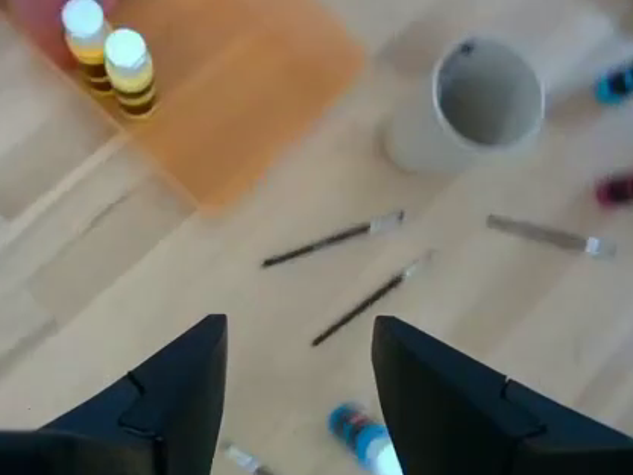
Which side should I shove the yellow paint bottle near x=129, y=64 from, right or left, so it slides out of the frame across the more distant side edge? Format: JSON
Answer:
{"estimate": "left"}
Could a small rightward step, from the camera's view, help line the gripper up with the thin dark paintbrush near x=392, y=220? Format: JSON
Answer:
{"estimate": "yes"}
Could a small leftward step, from the camera's view, help line the gripper up with the thin dark paintbrush? Format: JSON
Answer:
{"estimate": "no"}
